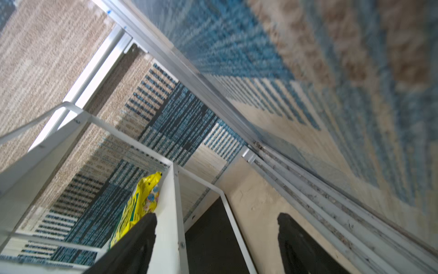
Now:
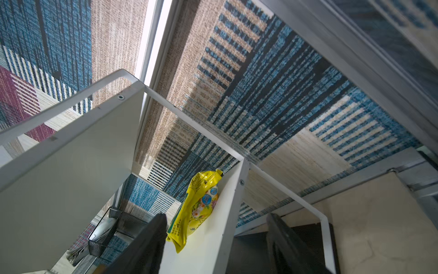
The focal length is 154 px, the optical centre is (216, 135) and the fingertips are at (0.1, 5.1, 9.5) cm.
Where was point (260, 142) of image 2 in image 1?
[176, 158]
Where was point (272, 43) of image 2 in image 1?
[179, 95]
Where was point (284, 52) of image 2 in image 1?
[185, 100]
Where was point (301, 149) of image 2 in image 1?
[202, 158]
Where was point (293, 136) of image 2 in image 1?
[196, 149]
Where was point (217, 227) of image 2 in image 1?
[169, 204]
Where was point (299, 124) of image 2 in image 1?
[198, 141]
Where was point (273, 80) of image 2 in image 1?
[181, 115]
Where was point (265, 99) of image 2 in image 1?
[177, 127]
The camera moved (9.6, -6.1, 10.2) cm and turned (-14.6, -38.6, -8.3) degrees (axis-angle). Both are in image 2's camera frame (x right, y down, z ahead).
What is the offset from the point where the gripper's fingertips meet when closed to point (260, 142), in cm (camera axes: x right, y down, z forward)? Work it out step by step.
Match in image 1: (176, 158)
Lens distortion: small
Without the rotation = (176, 158) rotated by (14.6, 38.6, 8.3) degrees = (285, 119)
Disparity in x = 285 - 260 = 25 px
Pixels from centre = 285 - 216 = 69 px
Depth = (focal length × move right - pixels from centre × move ahead) / disparity = (154 × 9.6 - 69 × 10.2) / 25 = (1478.4 - 703.8) / 25 = 774.6 / 25 = 31.0 cm
Right of the camera = (x - centre x) × depth / focal length = (260 - 216) × 31.0 / 154 = 8.9 cm
Down from the camera = (y - centre y) × depth / focal length = (142 - 135) × 31.0 / 154 = 1.4 cm
From the fingertips = (right, down, depth) - fingertips = (8.9, 1.4, 31.0) - (0.1, 5.1, 9.5) = (8.8, -3.7, 21.5) cm
Between the fingers? no
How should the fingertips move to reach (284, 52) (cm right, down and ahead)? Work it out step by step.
Match in image 1: (185, 100)
Lens distortion: small
Without the rotation = (185, 100) rotated by (14.6, 38.6, 8.3) degrees = (309, 50)
Disparity in x = 309 - 284 = 25 px
Pixels from centre = 309 - 216 = 93 px
Depth = (focal length × move right - pixels from centre × move ahead) / disparity = (154 × 9.6 - 93 × 10.2) / 25 = (1478.4 - 948.6) / 25 = 529.8 / 25 = 21.2 cm
Right of the camera ≈ 9.3 cm
Down from the camera ≈ -10.7 cm
From the fingertips = (right, down, depth) - fingertips = (9.3, -10.7, 21.2) - (0.1, 5.1, 9.5) = (9.2, -15.8, 11.7) cm
Between the fingers? no
